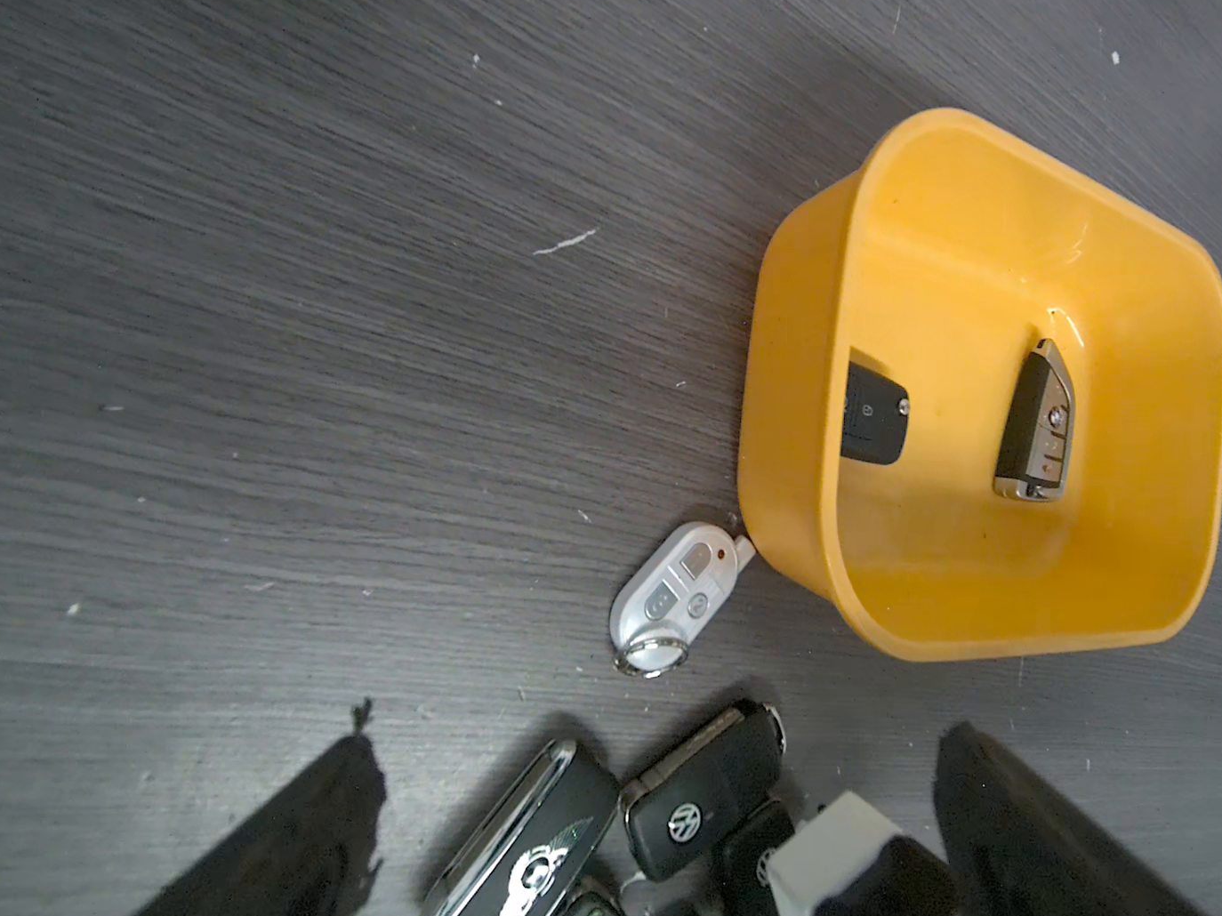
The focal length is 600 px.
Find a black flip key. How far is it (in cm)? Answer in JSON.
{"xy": [711, 780], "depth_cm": 21.2}
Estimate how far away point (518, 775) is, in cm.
19.6
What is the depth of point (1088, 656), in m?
0.35
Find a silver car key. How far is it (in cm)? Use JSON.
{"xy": [504, 887], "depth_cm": 17.7}
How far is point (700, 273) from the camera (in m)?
0.22
